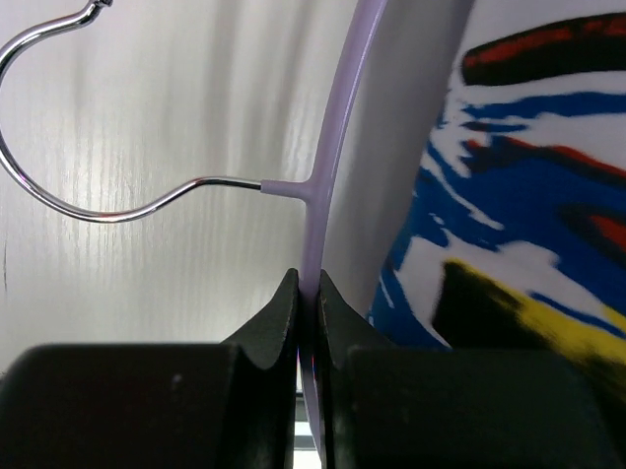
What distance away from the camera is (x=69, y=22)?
15.4 cm

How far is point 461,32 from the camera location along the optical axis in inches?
7.15

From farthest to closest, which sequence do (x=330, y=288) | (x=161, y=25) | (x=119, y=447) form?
1. (x=161, y=25)
2. (x=330, y=288)
3. (x=119, y=447)

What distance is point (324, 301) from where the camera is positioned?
11.2cm

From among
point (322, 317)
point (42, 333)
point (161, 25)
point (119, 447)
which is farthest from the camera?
point (42, 333)

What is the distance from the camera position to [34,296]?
17.6 centimetres

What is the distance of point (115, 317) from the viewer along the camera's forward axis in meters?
0.185

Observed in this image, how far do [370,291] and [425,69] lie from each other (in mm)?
113

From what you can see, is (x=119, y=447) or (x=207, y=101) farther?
(x=207, y=101)

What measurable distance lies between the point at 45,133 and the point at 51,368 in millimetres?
165

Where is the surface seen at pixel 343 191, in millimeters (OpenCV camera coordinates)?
(15, -21, 190)

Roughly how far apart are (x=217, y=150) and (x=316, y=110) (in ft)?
0.161

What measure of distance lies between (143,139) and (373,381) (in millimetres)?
166

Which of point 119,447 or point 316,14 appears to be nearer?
point 119,447

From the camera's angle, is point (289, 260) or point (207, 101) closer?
point (207, 101)

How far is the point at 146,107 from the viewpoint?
0.166m

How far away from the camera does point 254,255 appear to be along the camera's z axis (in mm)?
189

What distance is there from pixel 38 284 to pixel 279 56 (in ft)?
0.491

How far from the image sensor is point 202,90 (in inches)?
6.63

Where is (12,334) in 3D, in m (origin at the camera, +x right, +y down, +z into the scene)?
(-0.139, 0.046, 0.178)

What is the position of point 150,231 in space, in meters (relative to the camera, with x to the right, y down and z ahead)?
(-0.075, -0.002, 0.178)

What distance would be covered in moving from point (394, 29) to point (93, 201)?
0.515ft

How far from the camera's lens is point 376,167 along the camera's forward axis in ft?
0.622
